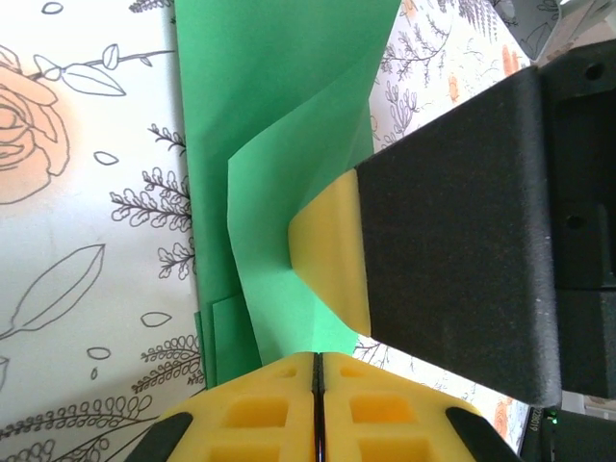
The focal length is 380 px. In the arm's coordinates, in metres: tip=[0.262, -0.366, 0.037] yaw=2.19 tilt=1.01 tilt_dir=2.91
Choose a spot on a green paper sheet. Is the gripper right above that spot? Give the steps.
Green paper sheet: at (257, 58)
Going straight down, the gripper lands at: (318, 368)
Error right in the image ≈ -0.005 m
Error up in the image ≈ 0.090 m
Image right, in the arm's axes = (cos(yaw), sin(yaw)) = (cos(2.19), sin(2.19)) = (-0.580, 0.814)
Image up, in the arm's axes = (-sin(yaw), cos(yaw)) = (-0.814, -0.580)
Move = error right × image right + error up × image up = -0.005 × (-0.580, 0.814) + 0.090 × (-0.814, -0.580) = (-0.070, -0.056) m
Goal = tip + move = (0.262, -0.366) + (-0.070, -0.056) = (0.192, -0.422) m
Distance to move = √((-0.070)² + (-0.056)²) = 0.090 m
Lined up (within 0.02 m)? 0.090 ≥ 0.02, so no
